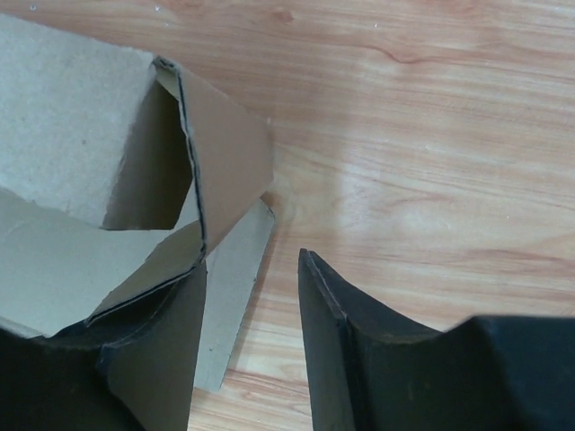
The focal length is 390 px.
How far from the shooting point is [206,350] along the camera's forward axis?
0.722 feet

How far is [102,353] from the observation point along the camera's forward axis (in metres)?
0.050

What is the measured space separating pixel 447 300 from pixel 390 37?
0.134 meters

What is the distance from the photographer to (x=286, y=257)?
0.207 metres

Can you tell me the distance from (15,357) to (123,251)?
0.619ft

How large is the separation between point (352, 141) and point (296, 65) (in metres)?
0.046

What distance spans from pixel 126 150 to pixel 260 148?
94 millimetres

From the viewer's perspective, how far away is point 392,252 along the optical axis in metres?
0.204

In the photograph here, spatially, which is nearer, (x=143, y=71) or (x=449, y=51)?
(x=143, y=71)

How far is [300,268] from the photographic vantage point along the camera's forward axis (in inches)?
5.41

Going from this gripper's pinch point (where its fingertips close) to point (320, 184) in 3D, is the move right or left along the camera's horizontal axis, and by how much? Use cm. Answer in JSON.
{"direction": "right", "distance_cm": 3.6}

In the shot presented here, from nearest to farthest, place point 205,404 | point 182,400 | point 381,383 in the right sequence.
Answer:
point 381,383 < point 182,400 < point 205,404

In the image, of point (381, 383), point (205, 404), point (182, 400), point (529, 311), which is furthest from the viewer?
point (205, 404)

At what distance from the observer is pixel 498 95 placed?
18.7cm

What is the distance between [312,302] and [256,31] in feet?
0.454

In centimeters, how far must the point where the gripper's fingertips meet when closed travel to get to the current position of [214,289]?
7.3

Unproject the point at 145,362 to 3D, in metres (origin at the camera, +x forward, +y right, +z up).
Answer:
(0.068, -0.026, -0.027)

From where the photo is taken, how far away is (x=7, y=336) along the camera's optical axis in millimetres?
35

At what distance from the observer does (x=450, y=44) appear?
0.183 meters

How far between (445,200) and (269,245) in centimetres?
9.0

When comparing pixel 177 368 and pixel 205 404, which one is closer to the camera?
pixel 177 368

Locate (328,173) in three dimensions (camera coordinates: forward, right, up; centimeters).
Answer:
(19.8, 2.0, 2.1)

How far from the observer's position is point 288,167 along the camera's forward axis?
0.198 meters

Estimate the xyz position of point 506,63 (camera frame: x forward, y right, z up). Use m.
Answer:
(0.184, 0.099, 0.070)

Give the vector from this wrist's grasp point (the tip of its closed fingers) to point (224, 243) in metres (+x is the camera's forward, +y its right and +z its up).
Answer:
(0.059, -0.015, 0.002)

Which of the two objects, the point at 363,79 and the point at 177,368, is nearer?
the point at 177,368

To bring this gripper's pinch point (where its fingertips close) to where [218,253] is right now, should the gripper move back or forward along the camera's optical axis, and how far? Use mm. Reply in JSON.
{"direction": "forward", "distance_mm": 61}
